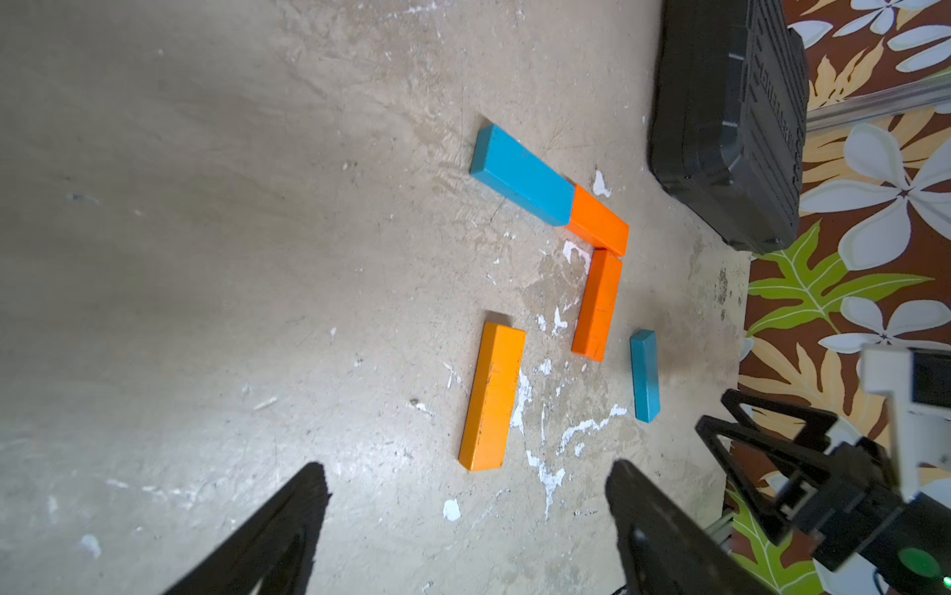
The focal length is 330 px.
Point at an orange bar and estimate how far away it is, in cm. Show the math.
Location: (596, 224)
Opposite edges: (586, 241), (607, 208)
Apparent size = sqrt((607 - 586)^2 + (241 - 208)^2) = 39 px
True size: about 3.4 cm
Depth = focal length * true size / apparent size = 330 * 3.4 / 39 = 28.8 cm
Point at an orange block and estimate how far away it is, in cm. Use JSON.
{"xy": [503, 341], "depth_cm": 21.9}
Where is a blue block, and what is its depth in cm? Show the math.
Location: (510, 170)
Opposite edges: (510, 199), (536, 157)
Apparent size = sqrt((536 - 510)^2 + (199 - 157)^2) = 49 px
True size: about 3.3 cm
Depth = focal length * true size / apparent size = 330 * 3.3 / 49 = 22.2 cm
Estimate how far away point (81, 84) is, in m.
0.110
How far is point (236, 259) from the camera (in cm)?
13.9
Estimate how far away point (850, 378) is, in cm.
58.3
